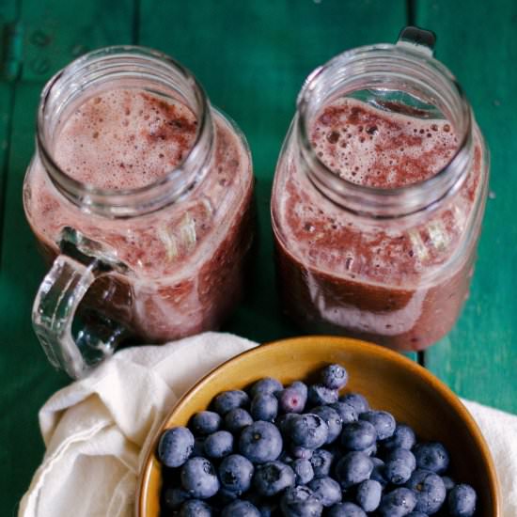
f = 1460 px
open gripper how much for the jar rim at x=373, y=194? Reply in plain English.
Looks like 2.6 inches.
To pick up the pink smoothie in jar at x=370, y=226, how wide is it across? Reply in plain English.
It measures about 3.4 inches.
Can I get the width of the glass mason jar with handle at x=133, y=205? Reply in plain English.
About 3.7 inches across.
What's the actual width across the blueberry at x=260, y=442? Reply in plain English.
About 0.7 inches, judging by the image.
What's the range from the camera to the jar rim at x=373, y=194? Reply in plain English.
That's 21.6 inches.
